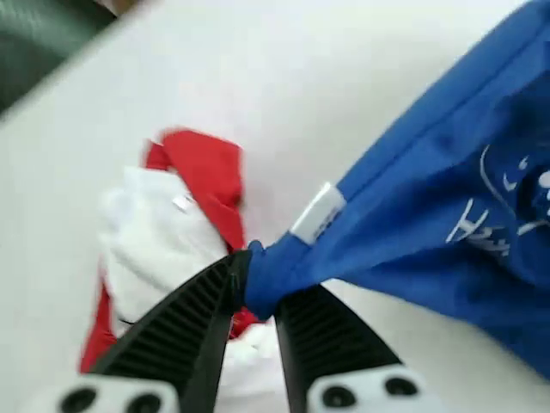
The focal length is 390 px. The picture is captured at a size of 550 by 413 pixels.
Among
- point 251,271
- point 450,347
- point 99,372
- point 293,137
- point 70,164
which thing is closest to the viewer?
point 99,372

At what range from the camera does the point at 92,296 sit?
0.404 meters

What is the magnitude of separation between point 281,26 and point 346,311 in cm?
31.1

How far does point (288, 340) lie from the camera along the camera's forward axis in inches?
3.80

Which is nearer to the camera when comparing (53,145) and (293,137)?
(293,137)

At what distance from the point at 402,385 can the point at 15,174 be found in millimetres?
507

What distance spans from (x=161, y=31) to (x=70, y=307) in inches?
11.88

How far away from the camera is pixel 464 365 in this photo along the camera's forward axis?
28.5cm

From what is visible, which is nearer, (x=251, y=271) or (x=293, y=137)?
(x=251, y=271)

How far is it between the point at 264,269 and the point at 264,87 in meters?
0.269

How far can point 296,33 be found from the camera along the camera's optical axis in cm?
34.4

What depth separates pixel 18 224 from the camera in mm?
449

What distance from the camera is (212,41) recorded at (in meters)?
0.373

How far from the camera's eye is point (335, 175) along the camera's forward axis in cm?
32.7

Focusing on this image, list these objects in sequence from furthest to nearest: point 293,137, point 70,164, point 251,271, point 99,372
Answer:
point 70,164, point 293,137, point 251,271, point 99,372

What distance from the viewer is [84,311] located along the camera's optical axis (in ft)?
1.330

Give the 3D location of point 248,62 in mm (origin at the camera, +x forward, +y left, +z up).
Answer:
(359, 24, 133)

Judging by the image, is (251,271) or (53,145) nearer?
(251,271)

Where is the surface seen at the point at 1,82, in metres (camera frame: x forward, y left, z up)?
(0.942, 0.665, 0.302)

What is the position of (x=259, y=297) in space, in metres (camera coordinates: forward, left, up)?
(0.116, 0.005, -0.027)

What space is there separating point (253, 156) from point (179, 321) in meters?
0.268

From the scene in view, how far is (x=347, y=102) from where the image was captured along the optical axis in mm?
327

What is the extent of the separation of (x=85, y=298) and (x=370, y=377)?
15.71 inches
